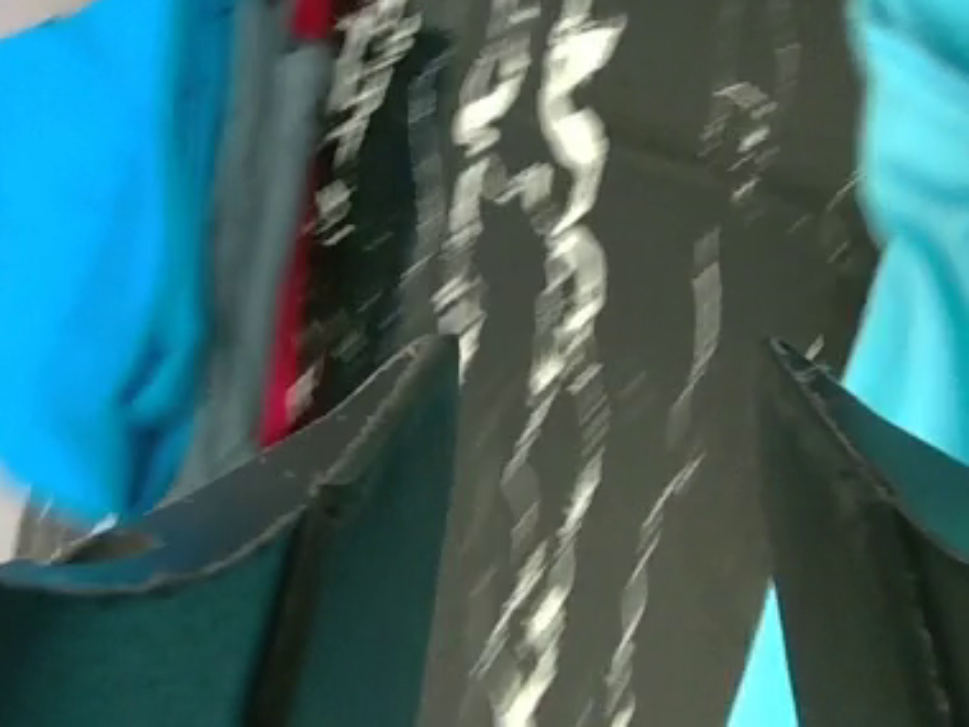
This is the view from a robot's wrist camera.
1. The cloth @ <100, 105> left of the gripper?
yes
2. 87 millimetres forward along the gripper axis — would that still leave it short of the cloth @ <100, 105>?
yes
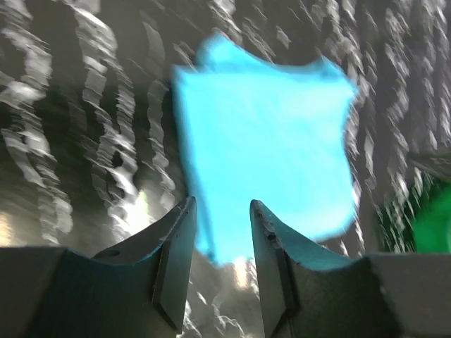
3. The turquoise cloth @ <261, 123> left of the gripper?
no
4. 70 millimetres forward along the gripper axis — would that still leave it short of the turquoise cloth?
yes
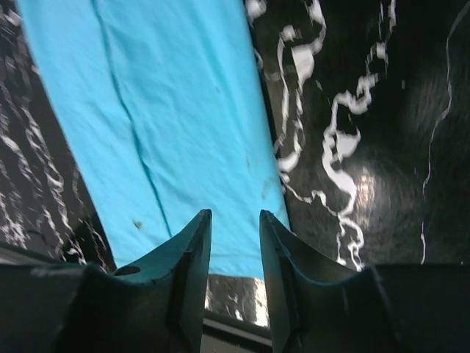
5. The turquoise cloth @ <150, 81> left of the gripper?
yes
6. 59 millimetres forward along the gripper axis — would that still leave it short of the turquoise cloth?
yes
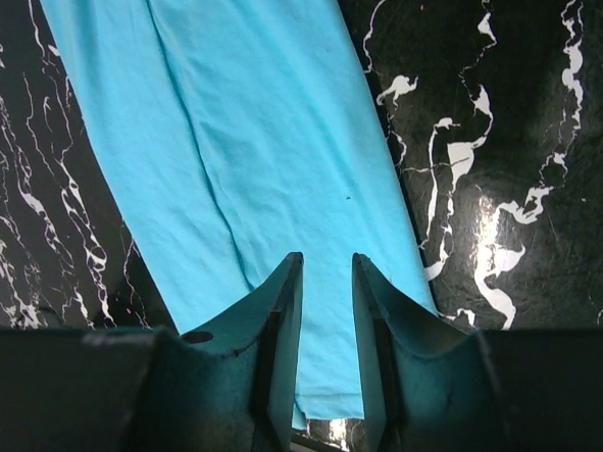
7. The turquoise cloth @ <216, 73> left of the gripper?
yes
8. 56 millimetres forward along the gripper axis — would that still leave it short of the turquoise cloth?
yes
